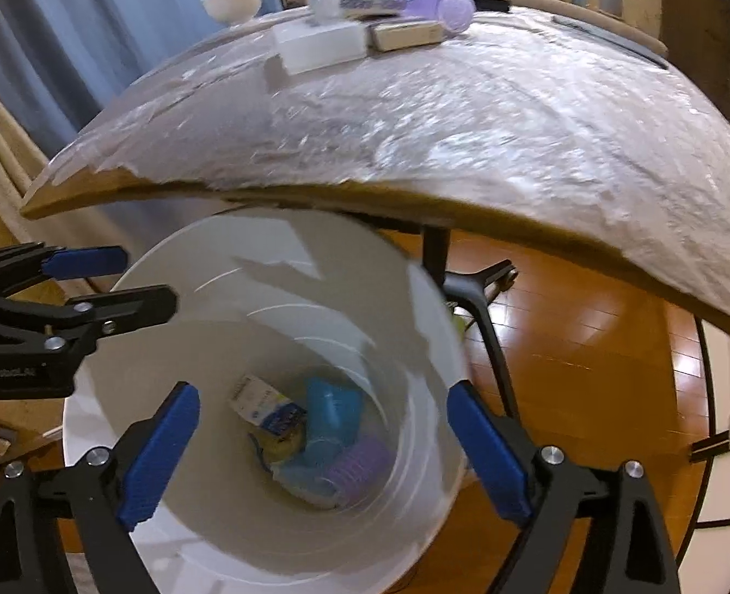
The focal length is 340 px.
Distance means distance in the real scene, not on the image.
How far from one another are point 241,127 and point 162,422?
143 millimetres

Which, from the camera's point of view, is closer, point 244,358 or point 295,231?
point 295,231

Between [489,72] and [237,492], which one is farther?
[237,492]

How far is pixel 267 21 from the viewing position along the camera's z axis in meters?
0.333

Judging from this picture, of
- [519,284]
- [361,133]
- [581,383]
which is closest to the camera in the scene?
[361,133]

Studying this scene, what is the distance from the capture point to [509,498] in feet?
0.221

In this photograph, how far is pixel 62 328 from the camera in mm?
79

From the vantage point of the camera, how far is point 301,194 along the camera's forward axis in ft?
0.394

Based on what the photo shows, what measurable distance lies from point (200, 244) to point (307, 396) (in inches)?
8.15

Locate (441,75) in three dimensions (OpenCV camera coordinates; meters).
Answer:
(0.046, -0.121, 0.153)

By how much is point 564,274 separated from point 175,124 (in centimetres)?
119.3

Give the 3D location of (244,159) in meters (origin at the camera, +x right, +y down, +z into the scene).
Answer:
(-0.051, -0.061, 0.132)

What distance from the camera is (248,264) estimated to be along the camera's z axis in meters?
0.262

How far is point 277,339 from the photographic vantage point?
13.25 inches

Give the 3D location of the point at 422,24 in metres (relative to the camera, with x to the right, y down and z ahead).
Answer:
(0.047, -0.189, 0.176)

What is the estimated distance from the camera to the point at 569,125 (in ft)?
0.387

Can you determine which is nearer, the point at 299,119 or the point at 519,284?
the point at 299,119

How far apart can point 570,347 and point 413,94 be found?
1010 millimetres

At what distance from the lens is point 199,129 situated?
15.9 cm

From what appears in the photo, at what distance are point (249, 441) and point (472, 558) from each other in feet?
2.416

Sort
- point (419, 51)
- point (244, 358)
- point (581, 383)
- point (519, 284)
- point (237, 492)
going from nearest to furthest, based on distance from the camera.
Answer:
point (419, 51)
point (237, 492)
point (244, 358)
point (581, 383)
point (519, 284)

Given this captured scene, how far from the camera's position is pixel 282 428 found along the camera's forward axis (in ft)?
1.151

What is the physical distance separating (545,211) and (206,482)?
0.342 metres
